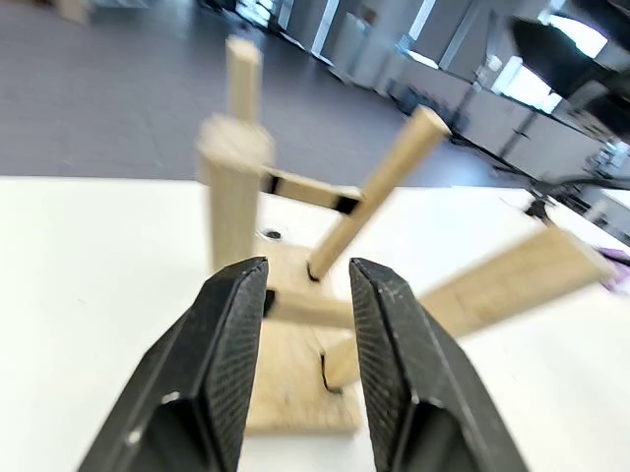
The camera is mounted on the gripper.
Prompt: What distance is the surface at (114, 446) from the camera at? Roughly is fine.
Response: About 7 centimetres

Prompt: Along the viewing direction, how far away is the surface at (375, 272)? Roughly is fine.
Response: About 8 centimetres

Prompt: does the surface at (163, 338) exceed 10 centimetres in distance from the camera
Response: No

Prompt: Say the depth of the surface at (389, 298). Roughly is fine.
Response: About 7 centimetres

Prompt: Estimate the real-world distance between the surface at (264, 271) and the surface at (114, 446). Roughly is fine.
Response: About 5 centimetres

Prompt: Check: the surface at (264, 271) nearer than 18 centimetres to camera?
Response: Yes

